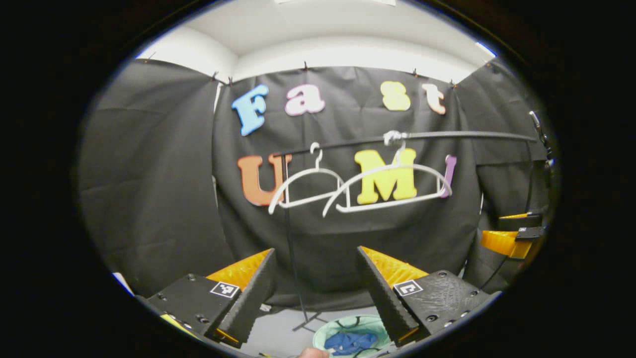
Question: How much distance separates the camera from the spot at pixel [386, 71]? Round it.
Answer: 73 centimeters

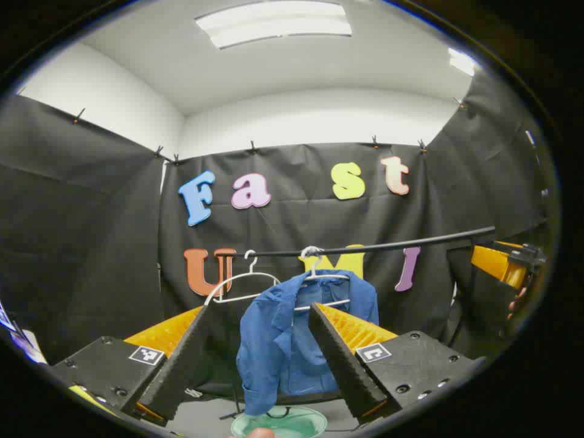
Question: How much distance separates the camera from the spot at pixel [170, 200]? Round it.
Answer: 100 centimeters

